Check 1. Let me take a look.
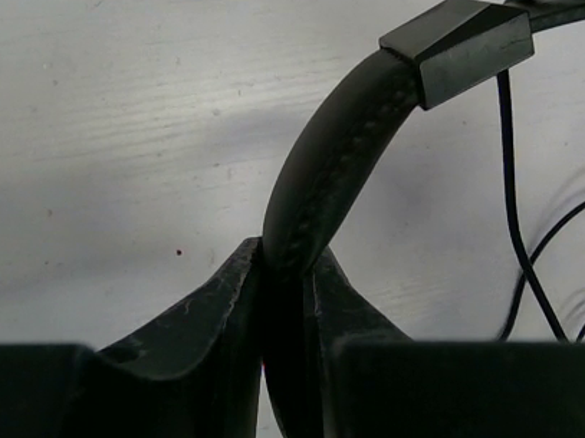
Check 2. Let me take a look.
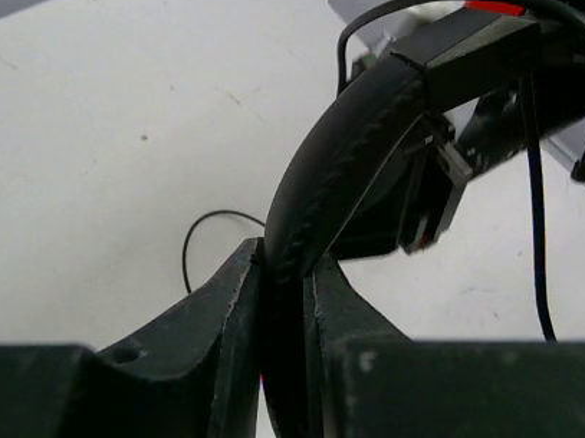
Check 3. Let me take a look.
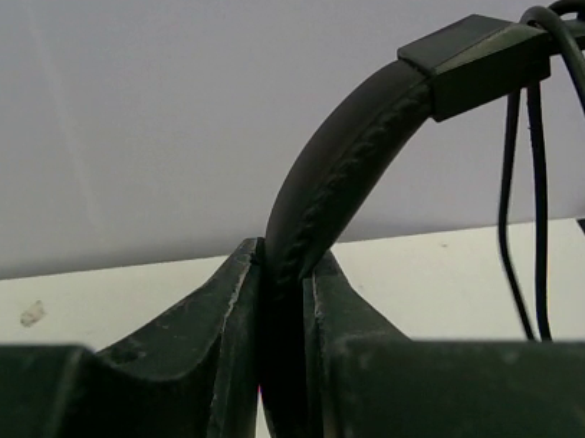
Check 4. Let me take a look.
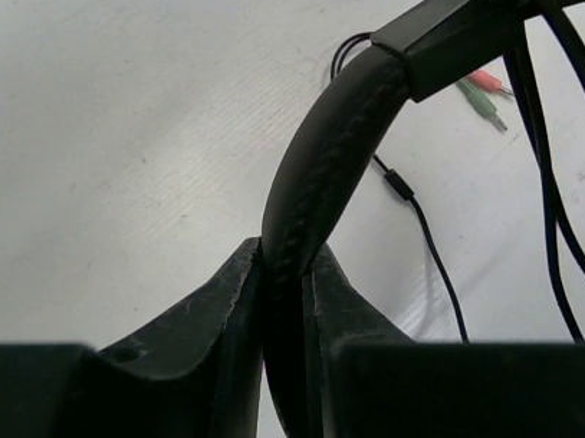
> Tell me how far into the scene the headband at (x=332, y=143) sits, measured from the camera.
114 millimeters
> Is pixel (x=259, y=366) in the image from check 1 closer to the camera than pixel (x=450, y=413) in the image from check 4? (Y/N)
N
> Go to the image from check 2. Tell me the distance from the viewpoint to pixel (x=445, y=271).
589 millimeters
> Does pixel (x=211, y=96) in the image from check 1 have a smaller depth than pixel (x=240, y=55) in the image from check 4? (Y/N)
Y
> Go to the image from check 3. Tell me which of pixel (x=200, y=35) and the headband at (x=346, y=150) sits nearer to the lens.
the headband at (x=346, y=150)
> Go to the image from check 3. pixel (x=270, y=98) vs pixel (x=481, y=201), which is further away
pixel (x=481, y=201)
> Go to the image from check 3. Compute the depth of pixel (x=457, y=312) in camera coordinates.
683 millimeters
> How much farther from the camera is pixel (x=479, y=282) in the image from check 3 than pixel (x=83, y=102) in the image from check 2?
119 millimeters
